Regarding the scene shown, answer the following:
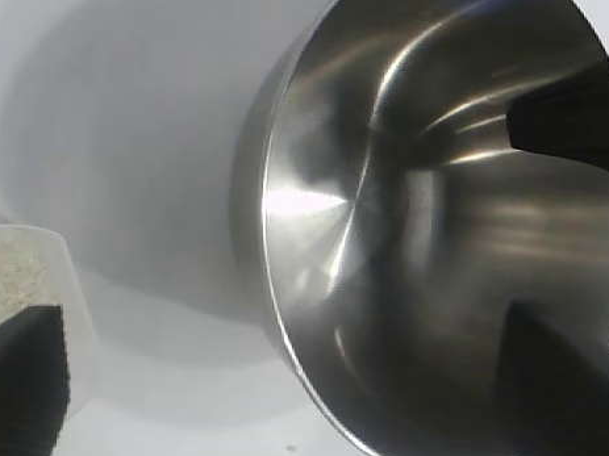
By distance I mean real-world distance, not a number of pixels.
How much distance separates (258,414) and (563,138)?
195 mm

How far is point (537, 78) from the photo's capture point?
1.006ft

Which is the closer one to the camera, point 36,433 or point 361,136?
point 36,433

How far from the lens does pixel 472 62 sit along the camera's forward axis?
31.2cm

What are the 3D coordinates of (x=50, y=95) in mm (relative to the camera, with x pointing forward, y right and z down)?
(298, -113, -59)

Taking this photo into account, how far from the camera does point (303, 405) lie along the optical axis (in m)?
0.354

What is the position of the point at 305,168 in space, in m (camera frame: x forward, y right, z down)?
(0.331, 0.001, -0.029)

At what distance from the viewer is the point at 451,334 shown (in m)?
0.326

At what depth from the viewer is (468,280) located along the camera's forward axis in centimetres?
33.8

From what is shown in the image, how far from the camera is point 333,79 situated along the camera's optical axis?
0.318m

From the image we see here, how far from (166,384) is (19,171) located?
0.389 ft

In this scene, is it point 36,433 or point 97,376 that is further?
point 97,376

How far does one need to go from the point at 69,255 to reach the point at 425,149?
0.586ft

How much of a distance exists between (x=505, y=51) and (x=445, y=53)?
26mm

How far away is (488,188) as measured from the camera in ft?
1.109

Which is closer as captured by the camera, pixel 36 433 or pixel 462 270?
pixel 36 433

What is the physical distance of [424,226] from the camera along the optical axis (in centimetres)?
34.9

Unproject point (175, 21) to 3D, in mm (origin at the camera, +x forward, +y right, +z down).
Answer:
(325, -63, -100)

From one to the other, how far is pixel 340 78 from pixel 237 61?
0.056 metres

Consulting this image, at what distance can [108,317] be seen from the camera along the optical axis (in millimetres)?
311

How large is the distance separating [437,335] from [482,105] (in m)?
0.112
